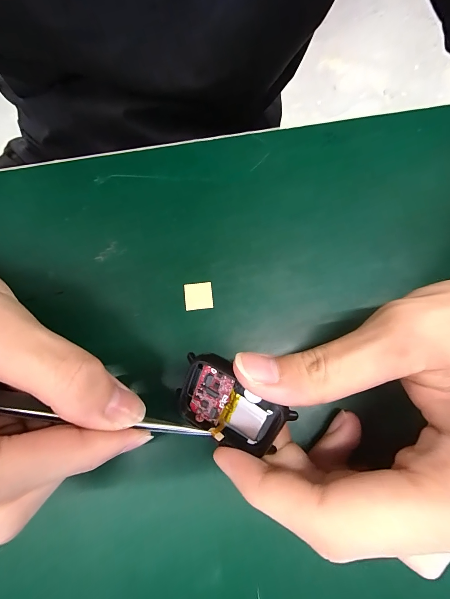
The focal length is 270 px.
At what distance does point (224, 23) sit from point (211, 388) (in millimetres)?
258

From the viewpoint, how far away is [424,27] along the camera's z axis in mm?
1324

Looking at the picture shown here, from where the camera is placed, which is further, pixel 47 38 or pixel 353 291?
pixel 47 38

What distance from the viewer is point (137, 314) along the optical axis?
0.502 feet

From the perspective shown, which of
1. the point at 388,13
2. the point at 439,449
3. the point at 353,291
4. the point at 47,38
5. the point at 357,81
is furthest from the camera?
the point at 388,13

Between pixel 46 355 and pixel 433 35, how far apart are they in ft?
6.678

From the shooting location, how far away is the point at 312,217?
6.64 inches

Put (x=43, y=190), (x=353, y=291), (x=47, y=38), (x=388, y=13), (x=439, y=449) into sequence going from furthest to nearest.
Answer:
(x=388, y=13)
(x=47, y=38)
(x=43, y=190)
(x=353, y=291)
(x=439, y=449)

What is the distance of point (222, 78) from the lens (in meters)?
0.238

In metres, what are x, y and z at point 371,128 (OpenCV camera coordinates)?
(0.099, -0.116, 0.185)

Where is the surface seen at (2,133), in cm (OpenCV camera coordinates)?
(-94.5, -70.7, 116.0)

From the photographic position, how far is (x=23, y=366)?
92 mm

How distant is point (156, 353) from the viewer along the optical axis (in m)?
0.146

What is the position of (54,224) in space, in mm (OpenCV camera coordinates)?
(-106, -46, 170)

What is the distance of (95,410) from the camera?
100 millimetres

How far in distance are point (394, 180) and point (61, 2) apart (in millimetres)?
256

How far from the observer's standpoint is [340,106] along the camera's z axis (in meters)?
1.204

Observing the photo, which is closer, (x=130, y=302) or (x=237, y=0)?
(x=130, y=302)

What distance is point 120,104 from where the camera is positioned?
0.276 meters

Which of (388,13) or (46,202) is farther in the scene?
(388,13)

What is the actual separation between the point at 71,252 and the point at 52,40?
180 mm

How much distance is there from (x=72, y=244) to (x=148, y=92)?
0.190 meters

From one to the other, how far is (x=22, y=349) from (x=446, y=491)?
13.1cm
